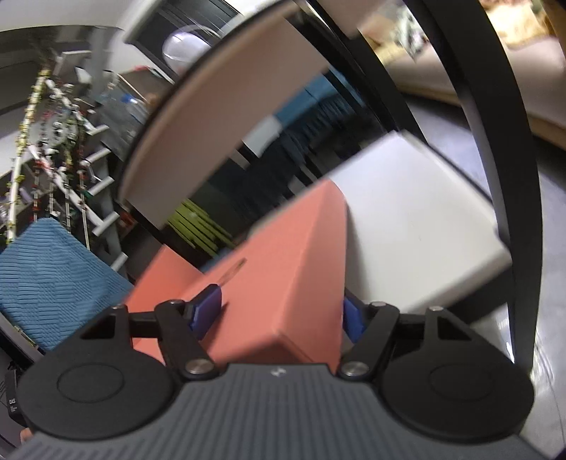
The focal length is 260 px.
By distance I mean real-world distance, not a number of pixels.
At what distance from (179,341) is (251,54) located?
22.06 inches

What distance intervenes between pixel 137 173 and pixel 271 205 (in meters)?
0.76

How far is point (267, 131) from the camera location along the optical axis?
2070 millimetres

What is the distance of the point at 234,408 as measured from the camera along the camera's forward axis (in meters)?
0.04

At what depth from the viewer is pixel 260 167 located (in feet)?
4.03

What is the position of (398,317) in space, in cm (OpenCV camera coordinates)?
(4.5, 3.2, 8.6)

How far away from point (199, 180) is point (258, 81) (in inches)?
11.39

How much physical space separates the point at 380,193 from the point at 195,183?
19.21 inches

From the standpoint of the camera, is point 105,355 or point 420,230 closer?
point 105,355

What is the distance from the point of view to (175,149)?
598mm

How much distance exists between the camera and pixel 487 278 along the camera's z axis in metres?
0.15

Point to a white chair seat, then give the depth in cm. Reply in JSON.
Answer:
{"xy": [417, 226], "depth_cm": 22.6}

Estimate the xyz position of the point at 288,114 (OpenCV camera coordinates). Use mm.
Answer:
(99, -933, 2008)

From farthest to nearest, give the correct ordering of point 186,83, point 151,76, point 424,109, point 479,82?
point 151,76 > point 424,109 > point 186,83 > point 479,82

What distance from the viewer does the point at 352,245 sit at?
0.930 ft

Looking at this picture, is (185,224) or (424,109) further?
(185,224)

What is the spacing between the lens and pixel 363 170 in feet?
1.31

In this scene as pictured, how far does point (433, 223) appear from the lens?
0.21m
